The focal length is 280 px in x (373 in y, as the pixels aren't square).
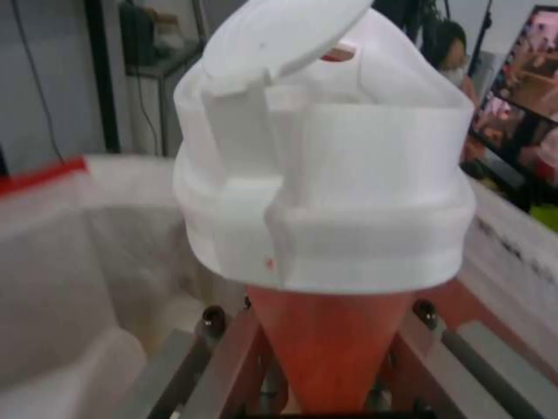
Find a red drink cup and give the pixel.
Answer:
(331, 343)

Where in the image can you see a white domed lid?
(325, 175)

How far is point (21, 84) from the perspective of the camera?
27.46 inches

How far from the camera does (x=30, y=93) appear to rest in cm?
72.4

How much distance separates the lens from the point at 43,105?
0.78 metres

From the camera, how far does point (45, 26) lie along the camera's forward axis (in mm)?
759

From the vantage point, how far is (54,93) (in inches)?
32.03
